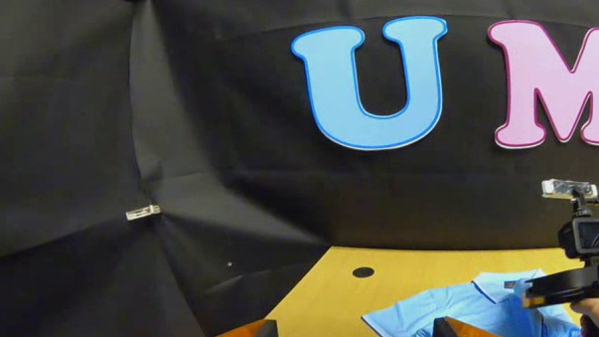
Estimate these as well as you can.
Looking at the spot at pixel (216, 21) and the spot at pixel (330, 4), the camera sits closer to the spot at pixel (330, 4).
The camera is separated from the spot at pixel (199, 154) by 84.0 centimeters.
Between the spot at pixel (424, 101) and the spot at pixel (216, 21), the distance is 56.8 centimeters.
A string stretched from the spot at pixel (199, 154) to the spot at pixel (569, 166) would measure 92.4 centimeters.
